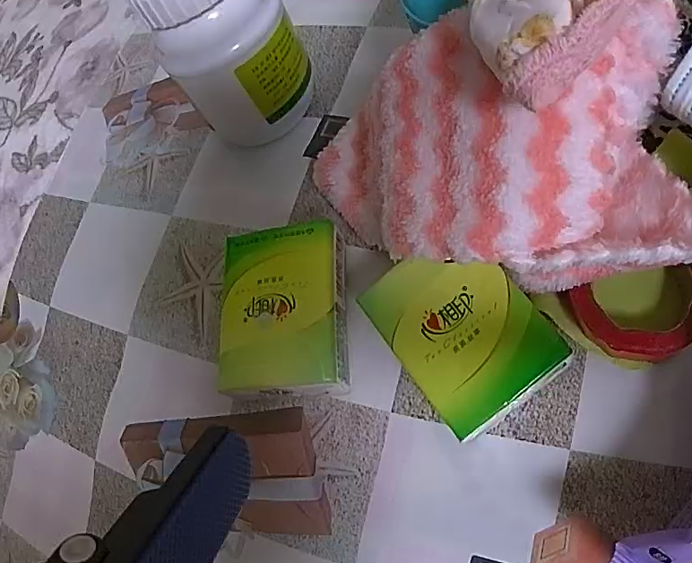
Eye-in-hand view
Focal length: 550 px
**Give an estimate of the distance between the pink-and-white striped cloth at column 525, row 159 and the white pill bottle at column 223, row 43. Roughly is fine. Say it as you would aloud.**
Thirteen centimetres

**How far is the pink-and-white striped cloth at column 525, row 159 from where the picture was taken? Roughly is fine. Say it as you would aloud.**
Fourteen centimetres

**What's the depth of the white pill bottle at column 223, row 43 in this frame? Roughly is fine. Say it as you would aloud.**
Twenty centimetres

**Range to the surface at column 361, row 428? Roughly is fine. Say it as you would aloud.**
Twenty centimetres

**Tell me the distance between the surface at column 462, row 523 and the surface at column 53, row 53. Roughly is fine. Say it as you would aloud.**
Forty-four centimetres

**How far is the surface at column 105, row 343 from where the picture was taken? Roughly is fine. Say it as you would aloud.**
Twenty-five centimetres

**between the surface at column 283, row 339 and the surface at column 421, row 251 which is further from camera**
The surface at column 283, row 339

